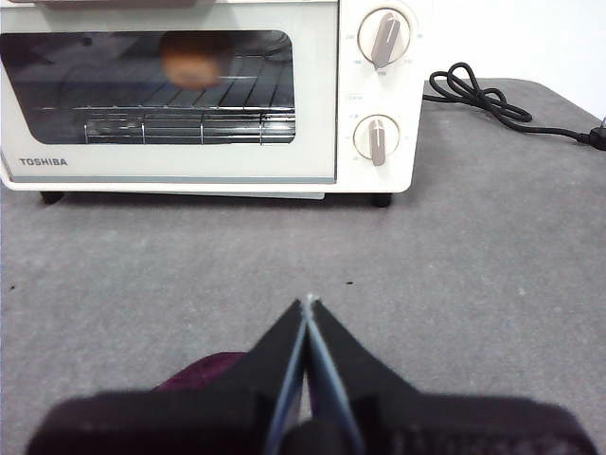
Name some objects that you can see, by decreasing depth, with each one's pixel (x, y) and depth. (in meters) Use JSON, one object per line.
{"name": "black power cord", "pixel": [493, 100], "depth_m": 0.604}
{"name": "white toaster oven", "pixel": [310, 98], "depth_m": 0.329}
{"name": "orange round object", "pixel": [192, 61], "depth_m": 0.319}

